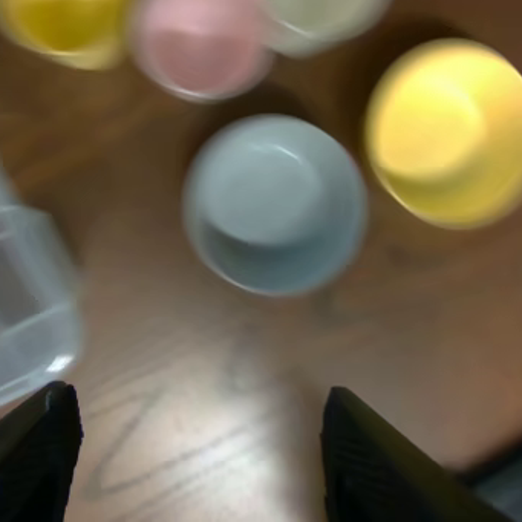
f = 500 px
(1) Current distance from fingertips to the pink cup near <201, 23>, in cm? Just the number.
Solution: 27.6
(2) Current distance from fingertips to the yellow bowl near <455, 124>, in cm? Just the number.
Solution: 37.3
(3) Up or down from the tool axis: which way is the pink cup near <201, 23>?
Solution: up
